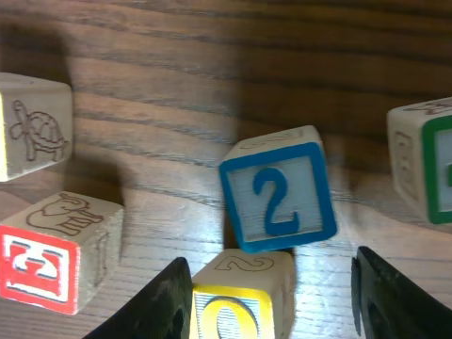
Going to the yellow-faced cube at (243, 297) after the pale block at (19, 104), would the gripper head right or left?
=> right
A crop window starts centred on the image; to bring it closer to the pale block at (19, 104), should it slide right or left?
=> left
